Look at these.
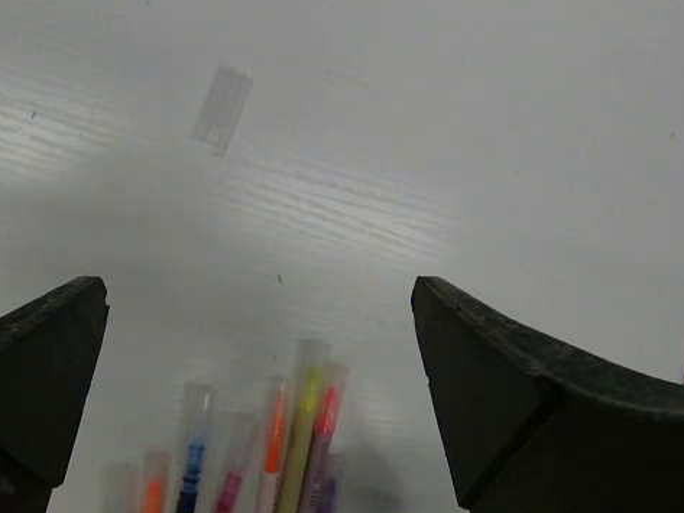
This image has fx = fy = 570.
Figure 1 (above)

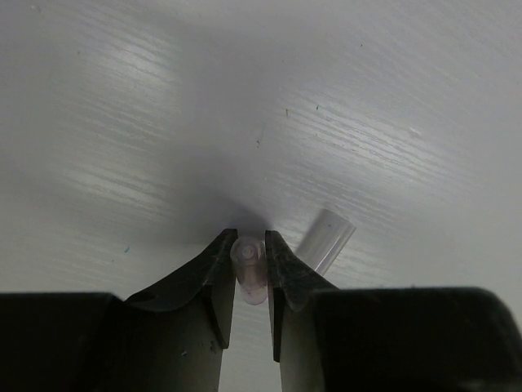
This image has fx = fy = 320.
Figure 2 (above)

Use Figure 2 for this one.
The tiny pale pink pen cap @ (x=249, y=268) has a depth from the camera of 0.13 m.
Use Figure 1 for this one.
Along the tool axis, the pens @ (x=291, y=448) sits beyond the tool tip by 0.02 m.
